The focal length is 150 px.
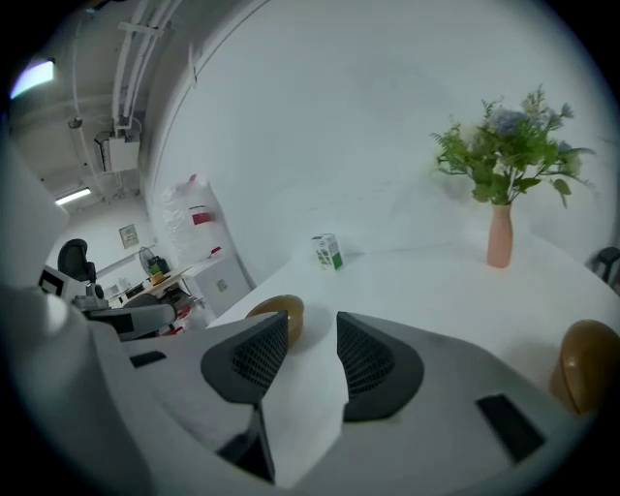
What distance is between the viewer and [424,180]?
317mm

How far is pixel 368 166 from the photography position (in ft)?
1.222

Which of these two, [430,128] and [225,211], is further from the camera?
[225,211]

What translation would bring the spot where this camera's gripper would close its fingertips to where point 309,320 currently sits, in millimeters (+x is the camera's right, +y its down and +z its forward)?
(0, 97, 159)

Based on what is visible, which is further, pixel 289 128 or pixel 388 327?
pixel 289 128

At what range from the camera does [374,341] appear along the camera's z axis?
0.219 ft

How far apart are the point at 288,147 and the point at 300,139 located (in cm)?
5.7

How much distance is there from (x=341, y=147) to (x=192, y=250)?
2.900ft

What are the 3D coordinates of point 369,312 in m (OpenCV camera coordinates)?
(0.101, 0.124, 0.238)

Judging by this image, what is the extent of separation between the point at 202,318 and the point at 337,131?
1441 millimetres

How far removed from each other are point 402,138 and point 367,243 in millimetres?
326

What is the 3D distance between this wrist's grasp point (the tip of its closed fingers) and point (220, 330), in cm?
6.1

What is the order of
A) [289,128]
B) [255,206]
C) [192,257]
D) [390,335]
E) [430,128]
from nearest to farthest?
1. [390,335]
2. [430,128]
3. [289,128]
4. [255,206]
5. [192,257]

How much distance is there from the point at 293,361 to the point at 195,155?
3.954 feet

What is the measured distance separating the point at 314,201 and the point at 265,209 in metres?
0.235

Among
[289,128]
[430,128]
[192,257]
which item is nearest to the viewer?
[430,128]

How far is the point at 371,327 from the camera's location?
7.9 cm

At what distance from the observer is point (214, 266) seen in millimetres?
707

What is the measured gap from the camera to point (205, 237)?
28.50 inches

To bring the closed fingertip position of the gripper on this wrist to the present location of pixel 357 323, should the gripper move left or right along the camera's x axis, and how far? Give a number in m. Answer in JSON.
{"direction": "right", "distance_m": 0.037}

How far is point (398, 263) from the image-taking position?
0.356 metres

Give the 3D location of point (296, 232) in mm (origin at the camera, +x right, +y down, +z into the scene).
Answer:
(-63, -45, 571)

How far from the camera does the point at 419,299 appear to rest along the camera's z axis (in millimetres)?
220

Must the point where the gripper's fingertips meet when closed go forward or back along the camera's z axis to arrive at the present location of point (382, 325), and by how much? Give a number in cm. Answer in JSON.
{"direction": "back", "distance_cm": 2.7}

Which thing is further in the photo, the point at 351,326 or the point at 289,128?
the point at 289,128

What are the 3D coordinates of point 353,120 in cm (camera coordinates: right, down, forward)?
(11.4, -35.1, 33.8)

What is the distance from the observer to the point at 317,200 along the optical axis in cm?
48.4
